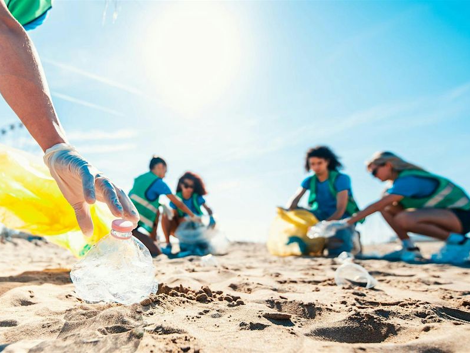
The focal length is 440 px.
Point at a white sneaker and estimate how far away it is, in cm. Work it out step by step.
Position in the image: (405, 255)
Edge pixels: (380, 257), (421, 254)
Apparent span = sqrt((421 - 380)**2 + (257 - 254)**2) = 41 px
True span ~ 19.6 cm
Distance from the camera = focal length * true span / apparent span = 440 * 19.6 / 41 = 210.3 cm
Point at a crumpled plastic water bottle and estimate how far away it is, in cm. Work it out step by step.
Position in the image: (116, 269)
Edge pixels: (77, 295), (146, 247)
Apparent span = sqrt((146 - 77)**2 + (295 - 247)**2) = 84 px
True span ~ 15.5 cm
Distance from the camera = focal length * true span / apparent span = 440 * 15.5 / 84 = 81.2 cm
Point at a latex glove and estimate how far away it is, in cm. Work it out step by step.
Position in the image: (86, 186)
Edge pixels: (46, 150), (136, 223)
Apparent span = sqrt((136 - 46)**2 + (223 - 150)**2) = 116 px
True span ~ 19.8 cm
Distance from the camera = focal length * true span / apparent span = 440 * 19.8 / 116 = 75.1 cm
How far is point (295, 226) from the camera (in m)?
2.250
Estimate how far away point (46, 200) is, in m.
1.127
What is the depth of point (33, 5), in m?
1.051
